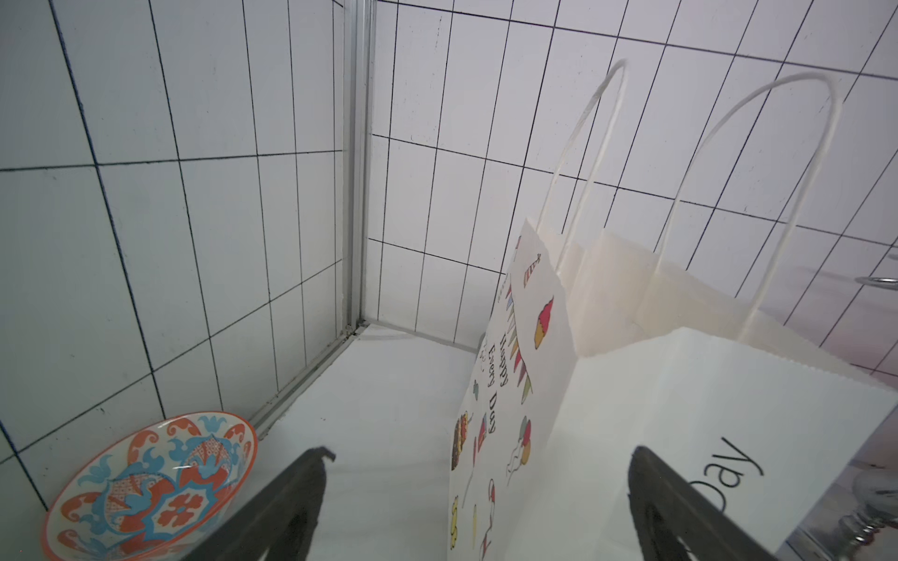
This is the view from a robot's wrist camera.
Prompt: Needed: the hand-frame displacement taking the fingertips to the small patterned bowl at <145, 501>.
Response: Left 249 mm, down 165 mm, forward 84 mm.

